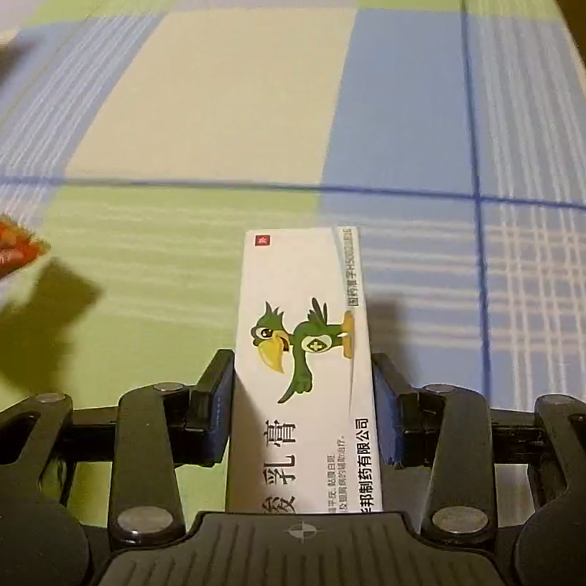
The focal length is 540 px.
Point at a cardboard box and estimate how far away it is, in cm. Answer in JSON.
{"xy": [304, 444], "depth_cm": 11.9}
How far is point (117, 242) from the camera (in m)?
0.252
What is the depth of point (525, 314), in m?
0.209
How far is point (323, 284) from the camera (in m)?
0.146
